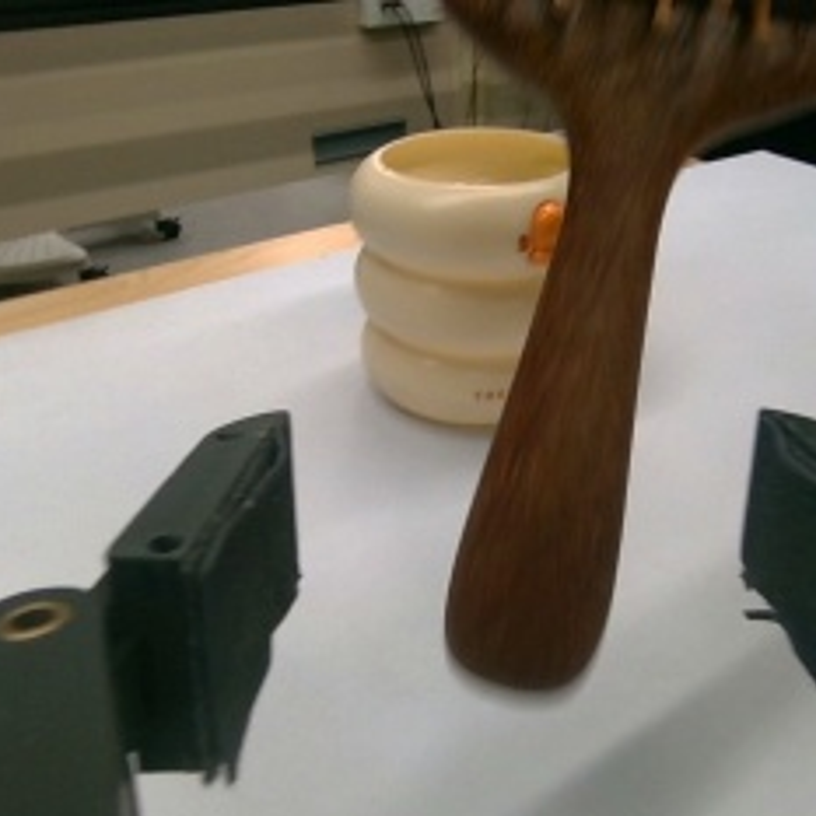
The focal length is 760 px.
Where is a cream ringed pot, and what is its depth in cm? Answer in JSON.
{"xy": [460, 190], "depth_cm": 26.2}
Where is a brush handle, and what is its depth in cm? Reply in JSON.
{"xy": [541, 534], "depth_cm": 13.2}
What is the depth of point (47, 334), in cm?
39.1
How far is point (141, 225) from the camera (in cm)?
211.6
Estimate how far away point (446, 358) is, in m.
0.29
